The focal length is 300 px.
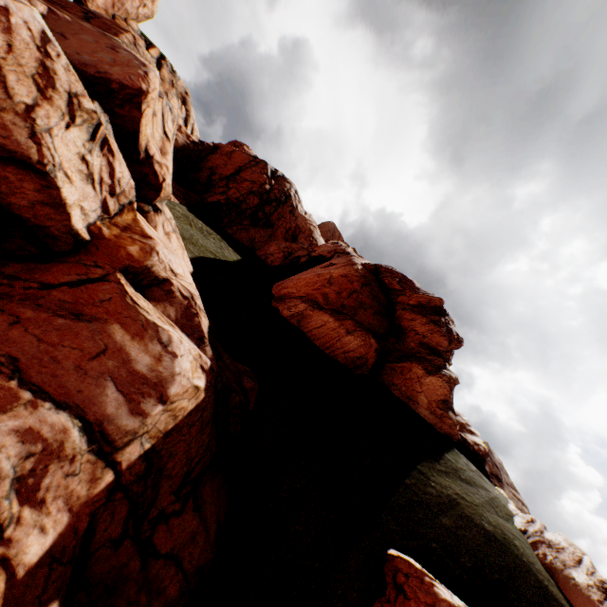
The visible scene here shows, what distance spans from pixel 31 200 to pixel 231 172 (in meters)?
29.1

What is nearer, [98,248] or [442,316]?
[98,248]

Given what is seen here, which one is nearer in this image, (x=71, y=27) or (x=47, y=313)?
(x=47, y=313)

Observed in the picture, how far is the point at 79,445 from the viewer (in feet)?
19.4

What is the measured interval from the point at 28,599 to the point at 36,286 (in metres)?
6.13

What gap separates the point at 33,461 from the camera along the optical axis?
530 cm

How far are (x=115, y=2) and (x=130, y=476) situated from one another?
61.1 meters

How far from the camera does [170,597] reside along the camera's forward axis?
6727 millimetres

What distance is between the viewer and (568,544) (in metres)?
11.8

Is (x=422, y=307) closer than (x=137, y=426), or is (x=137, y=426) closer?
(x=137, y=426)

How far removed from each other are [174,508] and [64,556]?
2573 millimetres

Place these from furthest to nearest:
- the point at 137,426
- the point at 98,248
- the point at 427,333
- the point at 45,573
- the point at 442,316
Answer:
the point at 442,316
the point at 427,333
the point at 98,248
the point at 137,426
the point at 45,573

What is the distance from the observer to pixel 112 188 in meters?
9.68

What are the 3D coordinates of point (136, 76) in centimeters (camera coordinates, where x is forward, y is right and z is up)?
(985, -543, 737)

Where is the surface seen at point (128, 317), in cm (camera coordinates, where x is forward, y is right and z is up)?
(795, -458, -36)

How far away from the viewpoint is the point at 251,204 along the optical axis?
107 feet

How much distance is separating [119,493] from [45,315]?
14.2 ft

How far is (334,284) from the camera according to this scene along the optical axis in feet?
65.8

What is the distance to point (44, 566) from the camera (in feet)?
16.1

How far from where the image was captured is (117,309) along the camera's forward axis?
787 centimetres

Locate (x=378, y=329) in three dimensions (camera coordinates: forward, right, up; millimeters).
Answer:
(20234, 5027, -1739)

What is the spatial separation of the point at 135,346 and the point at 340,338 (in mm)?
12609

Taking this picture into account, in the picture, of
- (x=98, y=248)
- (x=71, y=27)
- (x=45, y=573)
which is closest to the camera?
(x=45, y=573)
